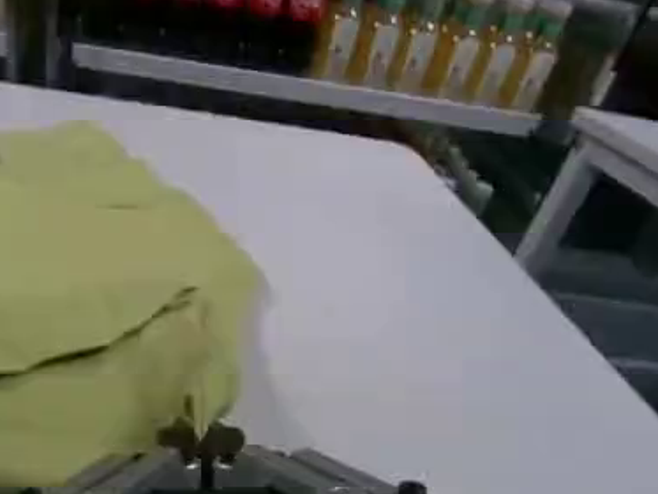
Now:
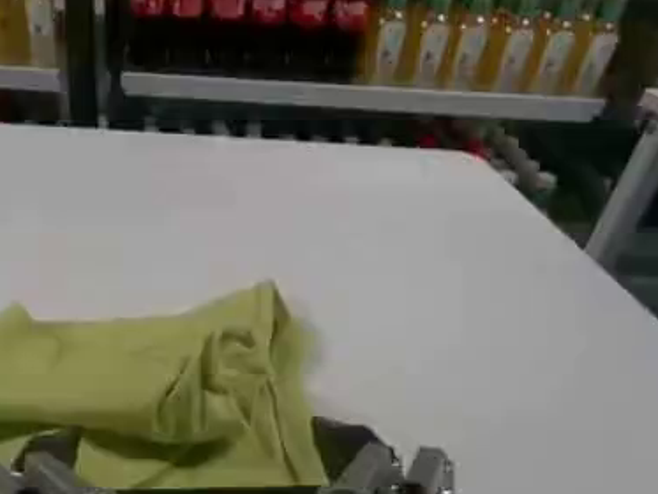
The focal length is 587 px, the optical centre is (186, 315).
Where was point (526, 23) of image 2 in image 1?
[472, 34]
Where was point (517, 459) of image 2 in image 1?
[402, 428]
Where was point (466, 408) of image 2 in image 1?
[360, 378]
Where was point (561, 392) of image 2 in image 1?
[455, 369]
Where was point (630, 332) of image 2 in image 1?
[528, 320]
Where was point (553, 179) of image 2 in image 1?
[490, 189]
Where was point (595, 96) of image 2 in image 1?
[532, 111]
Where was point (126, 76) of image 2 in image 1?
[77, 47]
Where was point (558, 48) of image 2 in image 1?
[500, 62]
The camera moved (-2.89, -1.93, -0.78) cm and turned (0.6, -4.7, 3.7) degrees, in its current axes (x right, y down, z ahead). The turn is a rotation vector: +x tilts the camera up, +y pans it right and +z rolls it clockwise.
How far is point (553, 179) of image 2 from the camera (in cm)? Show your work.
Same point in image 1: (490, 189)
Lens distortion: small
With the camera's turn undone = (490, 189) rotated by (-0.6, 4.7, -3.7) degrees = (544, 168)
Disparity in y = 168 - 179 = -11 px
Pixels from centre = 168 - 315 = -147 px
Depth = (focal length * move down - pixels from centre * move ahead) / disparity = (587 * (-1.93) - (-147) * (-0.78)) / (-11) = (-1132.91 - 114.66) / (-11) = -1247.57 / (-11) = 113.4 cm
